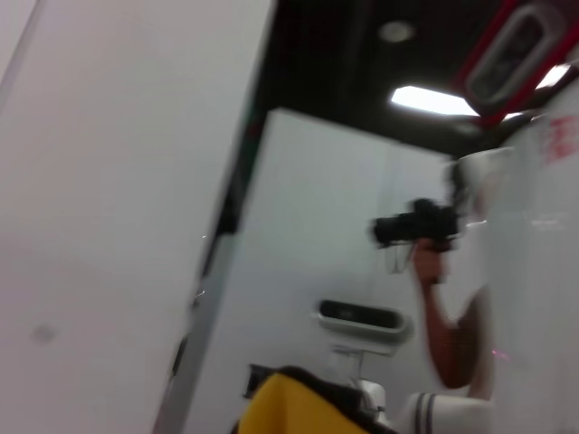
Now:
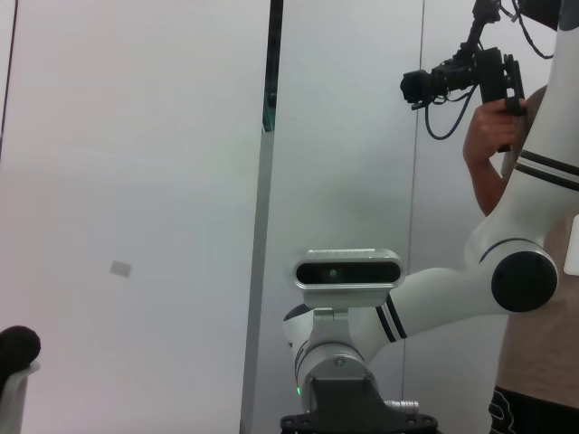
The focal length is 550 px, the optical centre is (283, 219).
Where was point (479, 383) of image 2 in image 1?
out of view
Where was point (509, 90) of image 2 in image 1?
[448, 236]
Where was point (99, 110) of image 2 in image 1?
[73, 175]
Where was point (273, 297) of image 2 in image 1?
[205, 389]
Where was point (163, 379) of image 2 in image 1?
out of view
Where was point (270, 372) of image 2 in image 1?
out of view
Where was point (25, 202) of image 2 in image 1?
out of view
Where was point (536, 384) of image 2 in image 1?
out of view
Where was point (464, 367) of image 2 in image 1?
out of view
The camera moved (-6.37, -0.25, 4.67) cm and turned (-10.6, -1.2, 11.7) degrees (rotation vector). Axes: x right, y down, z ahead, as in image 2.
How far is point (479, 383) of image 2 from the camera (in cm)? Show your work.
In image 1: out of view, so can't triangulate
Depth ~ 123.8 cm
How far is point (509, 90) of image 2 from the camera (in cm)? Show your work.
In image 1: (448, 236)
Lens distortion: small
Corrected for the turn = (448, 236) rotated by (10.6, 1.2, -11.7) degrees = (453, 98)
Shift in x = 453 - 509 = -56 px
Pixels from centre = 453 - 283 = 170 px
Depth = (focal length * move right - pixels from centre * move ahead) / shift = (550 * (-6.37) - 170 * 4.67) / (-56) = (-3503.5 - 793.9) / (-56) = -4297.4 / (-56) = 76.7 cm
